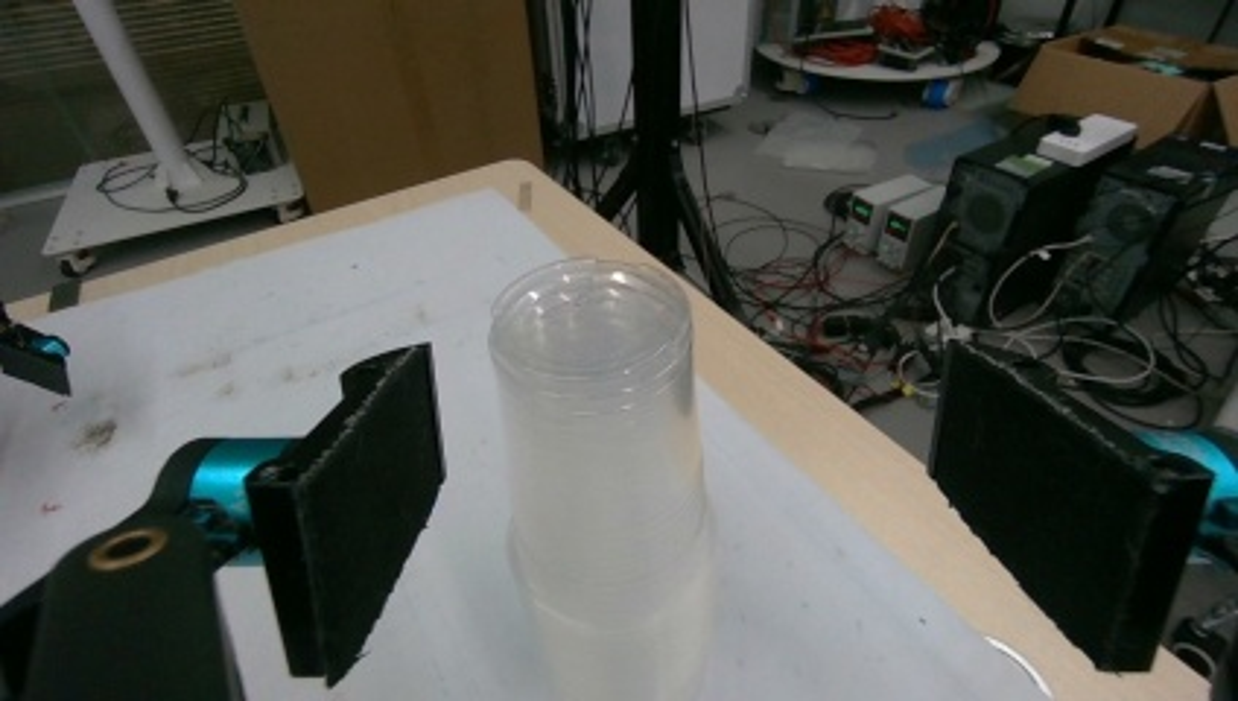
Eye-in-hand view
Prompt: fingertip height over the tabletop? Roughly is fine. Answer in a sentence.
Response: The tips are 20 cm up.

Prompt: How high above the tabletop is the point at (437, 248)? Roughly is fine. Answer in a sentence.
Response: Its height is 0 cm.

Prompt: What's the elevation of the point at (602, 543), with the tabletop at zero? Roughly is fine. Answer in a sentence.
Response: It's 13 cm up.

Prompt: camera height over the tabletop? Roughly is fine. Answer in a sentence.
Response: It's 27 cm up.

